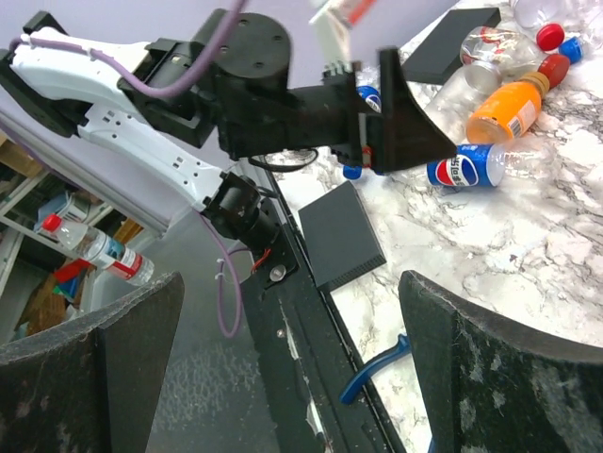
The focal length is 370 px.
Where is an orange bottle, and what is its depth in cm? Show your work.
Position in the image: (507, 113)
Endpoints: (492, 94), (527, 129)
Apparent span = √((527 − 492)² + (129 − 94)²) = 49 px
True span ≈ 6.2 cm
Distance from the camera = focal length × true span ÷ apparent span = 370 × 6.2 ÷ 49 = 46.8 cm
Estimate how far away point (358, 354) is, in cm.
45.4
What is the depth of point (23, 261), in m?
2.704
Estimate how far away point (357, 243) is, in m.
0.515
